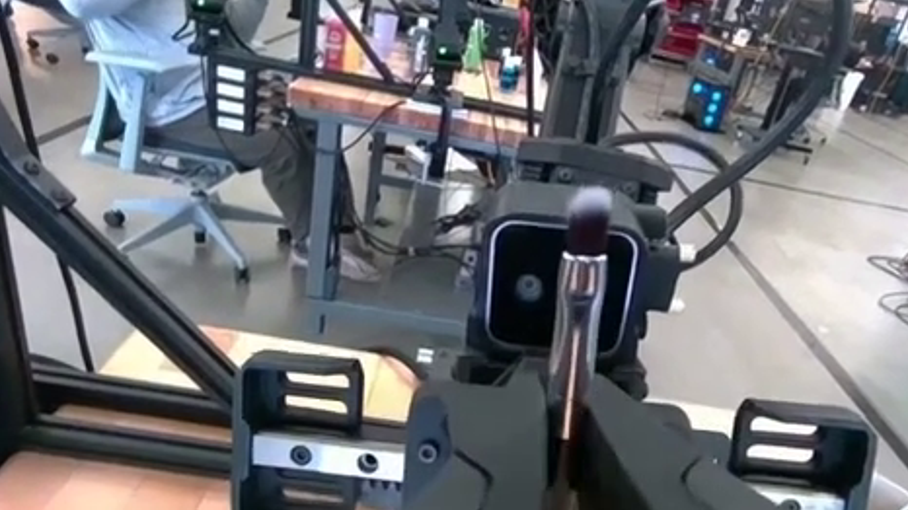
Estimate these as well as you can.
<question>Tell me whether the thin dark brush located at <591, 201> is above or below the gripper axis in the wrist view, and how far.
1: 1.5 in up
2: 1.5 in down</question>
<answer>1</answer>
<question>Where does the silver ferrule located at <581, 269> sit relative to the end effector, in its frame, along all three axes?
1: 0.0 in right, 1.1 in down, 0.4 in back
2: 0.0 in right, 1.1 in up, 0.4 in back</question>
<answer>2</answer>
